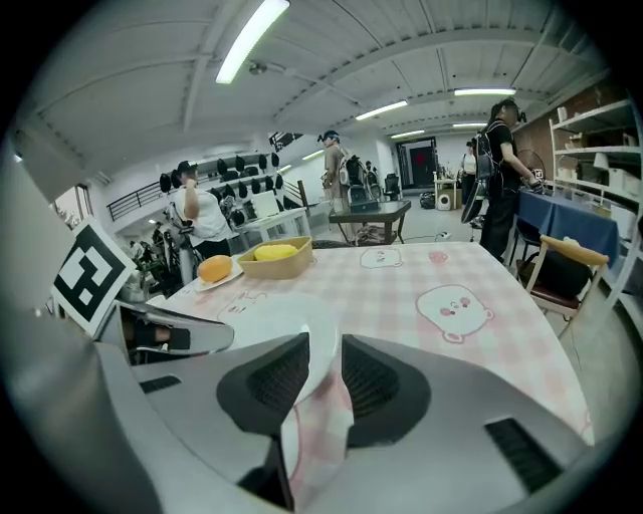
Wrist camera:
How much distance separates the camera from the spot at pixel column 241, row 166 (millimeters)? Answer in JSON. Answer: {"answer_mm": 2084}
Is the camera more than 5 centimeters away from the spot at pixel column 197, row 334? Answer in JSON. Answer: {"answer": true}
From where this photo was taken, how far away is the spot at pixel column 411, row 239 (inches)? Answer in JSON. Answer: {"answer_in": 81.8}
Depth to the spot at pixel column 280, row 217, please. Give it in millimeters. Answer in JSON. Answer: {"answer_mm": 1429}
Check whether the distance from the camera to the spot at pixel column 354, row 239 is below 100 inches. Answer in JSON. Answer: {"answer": true}
